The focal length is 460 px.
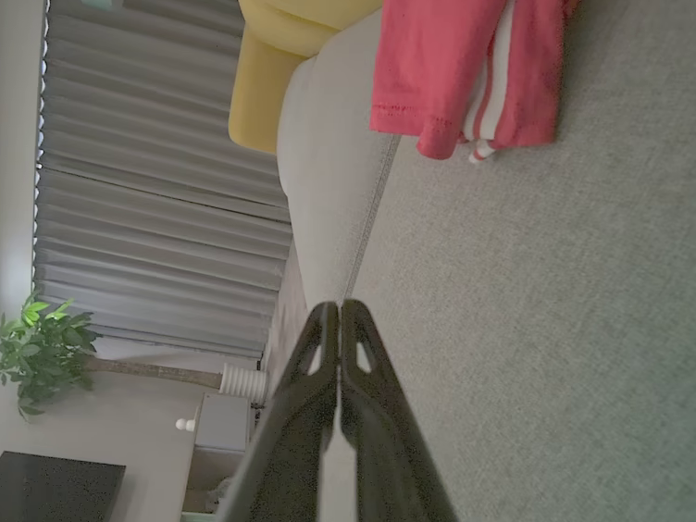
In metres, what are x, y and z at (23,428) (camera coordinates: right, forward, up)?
(-2.108, 2.812, -1.085)

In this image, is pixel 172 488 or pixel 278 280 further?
pixel 278 280

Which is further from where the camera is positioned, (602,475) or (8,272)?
(8,272)

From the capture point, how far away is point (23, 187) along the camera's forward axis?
342.1 centimetres

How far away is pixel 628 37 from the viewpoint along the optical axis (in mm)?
165

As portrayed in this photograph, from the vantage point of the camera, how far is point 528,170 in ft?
0.660

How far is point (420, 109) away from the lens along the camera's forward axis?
10.64 inches

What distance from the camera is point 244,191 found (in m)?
3.736

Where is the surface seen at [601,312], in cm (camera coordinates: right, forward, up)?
(8.3, 15.1, -1.7)

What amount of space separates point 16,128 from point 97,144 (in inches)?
22.13

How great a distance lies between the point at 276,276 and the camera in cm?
402.8

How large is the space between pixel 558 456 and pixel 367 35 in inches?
29.57

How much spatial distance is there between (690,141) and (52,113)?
4065 millimetres

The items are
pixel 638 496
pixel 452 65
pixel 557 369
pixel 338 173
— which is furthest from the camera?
pixel 338 173

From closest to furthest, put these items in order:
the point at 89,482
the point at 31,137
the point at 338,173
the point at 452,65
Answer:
the point at 452,65
the point at 338,173
the point at 89,482
the point at 31,137

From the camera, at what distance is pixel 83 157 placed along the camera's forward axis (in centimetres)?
345.1

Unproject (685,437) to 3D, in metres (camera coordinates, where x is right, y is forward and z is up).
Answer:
(0.090, 0.120, -0.047)

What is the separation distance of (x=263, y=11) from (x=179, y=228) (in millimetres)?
2522

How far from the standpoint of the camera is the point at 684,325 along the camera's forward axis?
0.126 metres

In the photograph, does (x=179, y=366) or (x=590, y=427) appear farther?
(x=179, y=366)

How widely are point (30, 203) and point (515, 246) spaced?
13.702ft

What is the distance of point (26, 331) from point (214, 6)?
2.662m

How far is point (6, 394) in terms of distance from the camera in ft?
9.981
